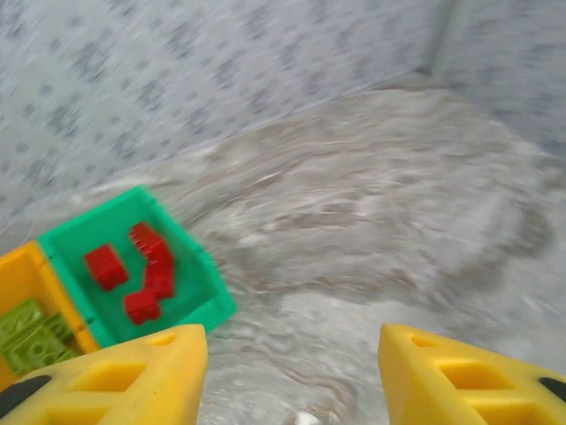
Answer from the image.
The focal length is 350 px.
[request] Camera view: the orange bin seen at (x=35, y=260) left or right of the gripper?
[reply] left
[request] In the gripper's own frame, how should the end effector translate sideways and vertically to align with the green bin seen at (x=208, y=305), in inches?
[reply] 3.3 in left, 6.5 in down
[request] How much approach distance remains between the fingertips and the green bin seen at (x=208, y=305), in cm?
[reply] 20.7 cm
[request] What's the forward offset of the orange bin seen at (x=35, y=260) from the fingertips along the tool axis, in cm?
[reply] 21.3 cm
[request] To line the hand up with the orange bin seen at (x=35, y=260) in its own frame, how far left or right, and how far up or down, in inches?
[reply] 9.9 in left, 4.6 in down
